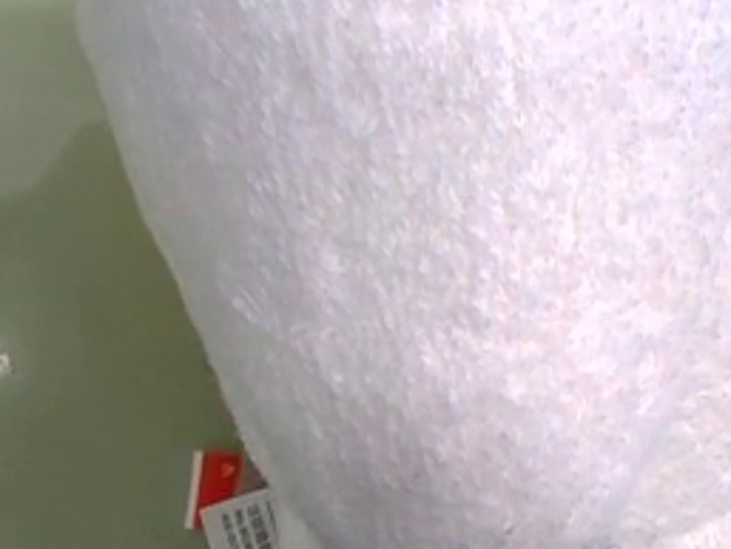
Prompt: Need to know the nearer one: the spot at pixel column 524, row 49 or the spot at pixel column 9, row 280. Answer in a sentence.
Response: Between the spot at pixel column 524, row 49 and the spot at pixel column 9, row 280, the one closer to the camera is the spot at pixel column 524, row 49.

Prompt: Find the depth of the spot at pixel column 331, row 521. Report lengths in cm. Answer in a sentence.
Response: In camera coordinates, the spot at pixel column 331, row 521 has a depth of 11.7 cm.

Prompt: How far is it from the spot at pixel column 274, row 379 over to the spot at pixel column 331, row 521, in cm? Answer in a sentence.
Response: Going straight from the spot at pixel column 274, row 379 to the spot at pixel column 331, row 521 covers 1.5 cm.

